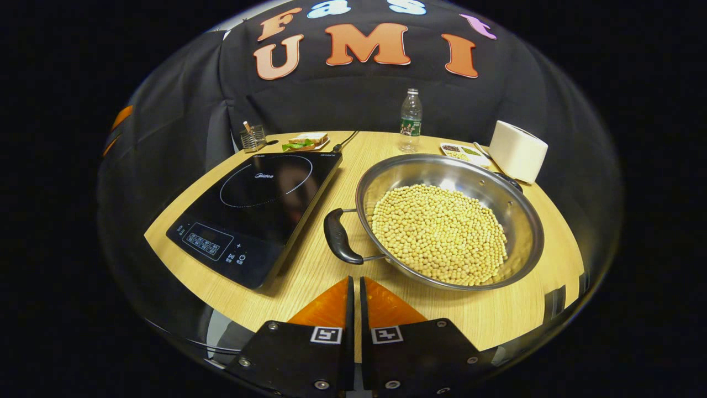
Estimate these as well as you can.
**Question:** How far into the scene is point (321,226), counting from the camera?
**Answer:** 284 mm.

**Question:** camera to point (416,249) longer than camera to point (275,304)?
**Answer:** Yes.

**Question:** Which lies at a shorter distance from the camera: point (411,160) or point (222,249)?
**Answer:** Point (222,249).

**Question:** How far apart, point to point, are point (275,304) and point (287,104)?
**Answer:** 946 mm.

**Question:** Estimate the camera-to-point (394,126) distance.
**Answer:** 733 mm.

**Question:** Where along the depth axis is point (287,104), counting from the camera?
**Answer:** 728 mm.

